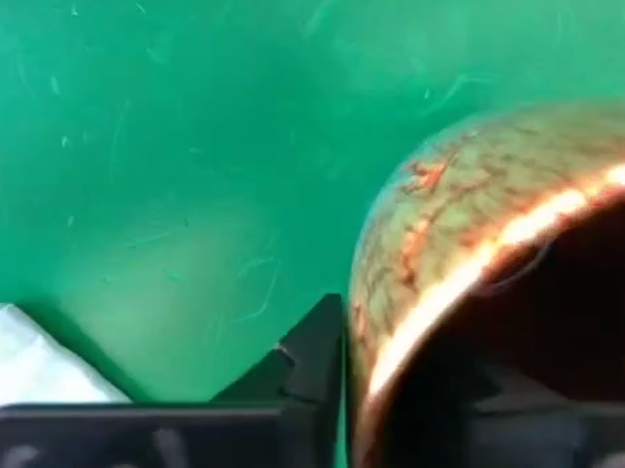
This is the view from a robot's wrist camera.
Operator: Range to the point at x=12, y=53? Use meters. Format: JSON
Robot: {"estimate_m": 0.141}
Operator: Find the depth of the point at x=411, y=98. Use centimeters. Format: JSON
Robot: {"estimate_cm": 14.7}
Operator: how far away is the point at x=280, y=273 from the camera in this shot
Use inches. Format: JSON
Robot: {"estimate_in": 6.6}
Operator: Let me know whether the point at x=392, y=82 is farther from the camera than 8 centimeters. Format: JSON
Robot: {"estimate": true}
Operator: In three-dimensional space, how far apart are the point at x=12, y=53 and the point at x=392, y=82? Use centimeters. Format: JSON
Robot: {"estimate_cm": 12.3}
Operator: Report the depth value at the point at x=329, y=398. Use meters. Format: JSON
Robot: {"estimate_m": 0.063}
